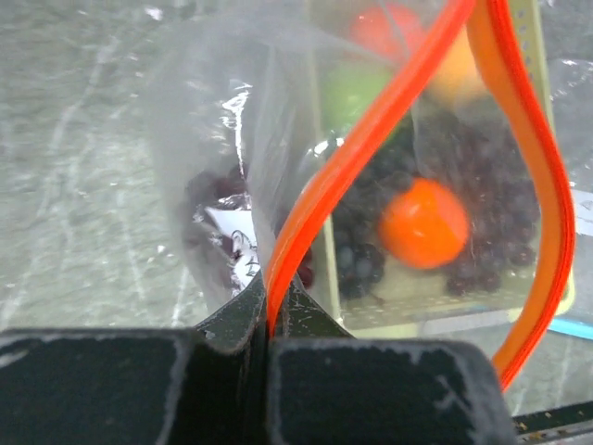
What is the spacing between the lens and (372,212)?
0.31m

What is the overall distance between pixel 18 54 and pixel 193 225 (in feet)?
0.71

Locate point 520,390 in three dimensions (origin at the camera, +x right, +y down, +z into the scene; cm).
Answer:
(23.5, 17.3, 37.5)

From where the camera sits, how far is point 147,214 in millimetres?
326

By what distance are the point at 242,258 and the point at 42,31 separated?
0.905ft

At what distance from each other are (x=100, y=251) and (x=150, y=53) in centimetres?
18.9

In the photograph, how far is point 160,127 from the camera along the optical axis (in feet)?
1.09

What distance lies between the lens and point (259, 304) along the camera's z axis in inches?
3.81

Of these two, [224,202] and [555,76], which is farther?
[555,76]

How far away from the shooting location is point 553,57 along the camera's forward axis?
0.41m

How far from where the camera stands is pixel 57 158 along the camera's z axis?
31.7 centimetres

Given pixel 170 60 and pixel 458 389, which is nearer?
pixel 458 389

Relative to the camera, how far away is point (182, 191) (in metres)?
0.33

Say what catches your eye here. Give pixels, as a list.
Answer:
- red-orange zipper strip [371,139]

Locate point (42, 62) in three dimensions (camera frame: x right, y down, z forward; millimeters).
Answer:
(-226, -145, 320)

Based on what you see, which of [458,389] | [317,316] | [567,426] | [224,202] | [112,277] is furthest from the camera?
[567,426]

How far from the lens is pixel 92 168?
1.054 feet

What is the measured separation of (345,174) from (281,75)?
0.813ft
